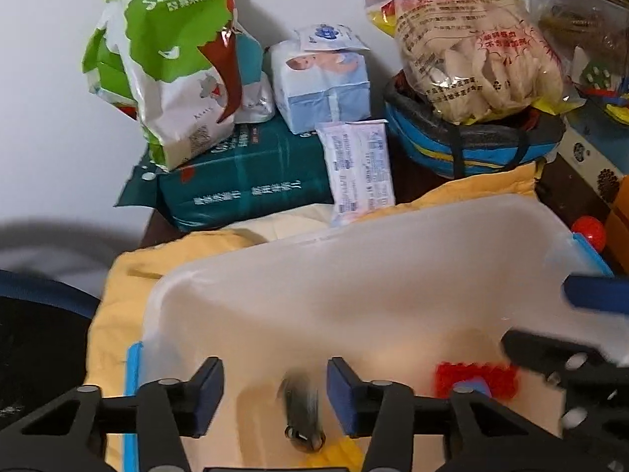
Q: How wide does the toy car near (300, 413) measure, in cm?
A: 2.6
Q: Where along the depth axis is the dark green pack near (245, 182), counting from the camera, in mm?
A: 426
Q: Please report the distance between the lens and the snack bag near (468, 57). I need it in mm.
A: 330
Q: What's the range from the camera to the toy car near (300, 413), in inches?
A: 10.9
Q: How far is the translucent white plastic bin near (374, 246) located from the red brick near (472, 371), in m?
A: 0.128
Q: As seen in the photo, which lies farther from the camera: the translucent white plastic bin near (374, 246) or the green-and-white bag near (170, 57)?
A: green-and-white bag
